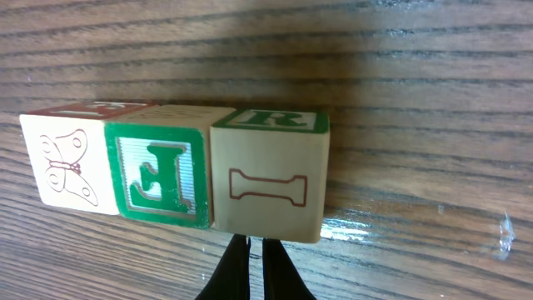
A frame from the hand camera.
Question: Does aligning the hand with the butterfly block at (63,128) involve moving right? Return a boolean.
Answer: false

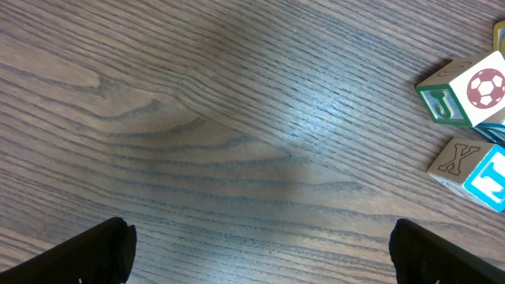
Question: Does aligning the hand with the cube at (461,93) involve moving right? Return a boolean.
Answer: true

